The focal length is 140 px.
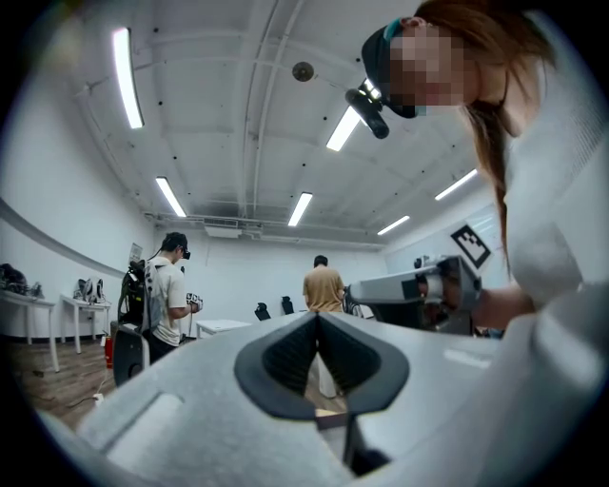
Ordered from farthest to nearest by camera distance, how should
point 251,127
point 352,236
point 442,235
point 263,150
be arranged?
point 352,236, point 442,235, point 263,150, point 251,127

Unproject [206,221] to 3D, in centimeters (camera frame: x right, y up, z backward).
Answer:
(-236.2, 48.8, -294.0)

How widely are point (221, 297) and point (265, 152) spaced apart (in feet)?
10.678

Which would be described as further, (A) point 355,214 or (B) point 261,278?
(A) point 355,214

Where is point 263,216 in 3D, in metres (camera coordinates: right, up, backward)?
(-1.227, 0.702, -3.797)

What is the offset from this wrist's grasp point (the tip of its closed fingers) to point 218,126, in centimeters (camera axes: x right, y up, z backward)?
(-129.6, 172.5, -141.7)

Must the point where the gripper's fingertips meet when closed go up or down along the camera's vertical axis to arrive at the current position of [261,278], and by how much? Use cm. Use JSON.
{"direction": "down", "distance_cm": 87.0}

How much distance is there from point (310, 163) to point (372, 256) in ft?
13.075

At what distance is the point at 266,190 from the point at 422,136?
3.469 metres

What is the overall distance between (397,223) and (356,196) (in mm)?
1422

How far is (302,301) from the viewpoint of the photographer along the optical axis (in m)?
3.588

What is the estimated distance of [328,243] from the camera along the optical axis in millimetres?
4554

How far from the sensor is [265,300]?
331.7 centimetres

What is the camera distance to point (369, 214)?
4.615 m

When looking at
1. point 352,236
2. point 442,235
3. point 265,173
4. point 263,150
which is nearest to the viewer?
point 263,150

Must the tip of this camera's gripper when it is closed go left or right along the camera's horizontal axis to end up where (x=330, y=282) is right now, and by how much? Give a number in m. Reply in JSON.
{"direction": "right", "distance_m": 0.222}

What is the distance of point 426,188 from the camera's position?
3221mm

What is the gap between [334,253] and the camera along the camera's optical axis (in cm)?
449.0

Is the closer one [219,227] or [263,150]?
[263,150]

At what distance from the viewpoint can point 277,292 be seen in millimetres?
3479

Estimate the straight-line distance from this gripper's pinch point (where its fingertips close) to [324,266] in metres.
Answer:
1.528

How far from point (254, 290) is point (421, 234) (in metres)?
5.100

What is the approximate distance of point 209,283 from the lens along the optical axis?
2992 millimetres

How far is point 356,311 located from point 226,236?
3399 mm

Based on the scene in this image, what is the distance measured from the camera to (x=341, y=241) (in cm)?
427.9

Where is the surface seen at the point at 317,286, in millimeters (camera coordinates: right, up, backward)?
(95, -454, -1409)

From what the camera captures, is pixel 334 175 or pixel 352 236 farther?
pixel 352 236
